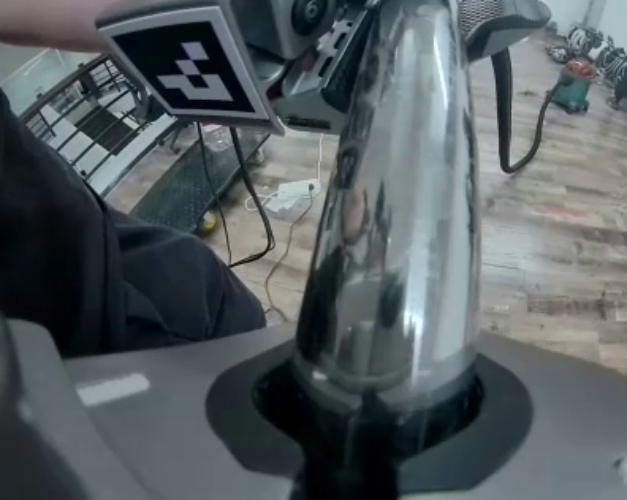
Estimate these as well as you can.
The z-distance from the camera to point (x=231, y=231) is 4.2 ft.
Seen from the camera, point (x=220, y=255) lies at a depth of 4.0 ft.
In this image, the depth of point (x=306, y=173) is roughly 4.5 ft.
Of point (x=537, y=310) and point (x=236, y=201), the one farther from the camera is point (x=236, y=201).
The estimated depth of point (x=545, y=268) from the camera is 2.4 ft.
